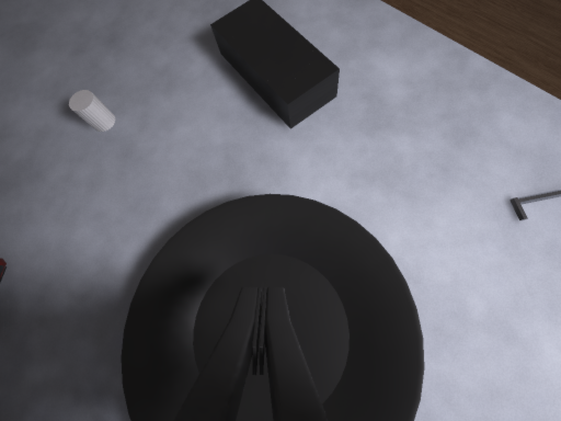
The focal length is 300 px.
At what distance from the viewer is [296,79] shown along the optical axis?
212mm

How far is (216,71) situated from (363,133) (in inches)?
5.43

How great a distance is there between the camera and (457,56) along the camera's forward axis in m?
0.24

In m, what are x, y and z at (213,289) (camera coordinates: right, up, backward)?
(-0.044, -0.051, -0.193)

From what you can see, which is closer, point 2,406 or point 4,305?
point 2,406

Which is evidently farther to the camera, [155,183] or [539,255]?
[155,183]

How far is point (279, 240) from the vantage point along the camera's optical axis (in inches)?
7.69

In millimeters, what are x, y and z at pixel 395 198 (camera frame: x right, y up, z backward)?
(78, 8, -205)

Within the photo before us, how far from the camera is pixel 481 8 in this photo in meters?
1.14

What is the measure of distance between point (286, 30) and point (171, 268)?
0.633 feet

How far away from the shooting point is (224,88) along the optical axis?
0.25 metres

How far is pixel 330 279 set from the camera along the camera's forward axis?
0.614 feet

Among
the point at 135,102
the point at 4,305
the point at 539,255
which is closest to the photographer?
the point at 539,255

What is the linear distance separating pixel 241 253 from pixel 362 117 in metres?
0.14

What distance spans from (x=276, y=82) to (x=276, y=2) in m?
0.12

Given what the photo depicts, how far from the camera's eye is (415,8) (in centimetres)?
117.7

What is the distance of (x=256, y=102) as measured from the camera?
244 millimetres
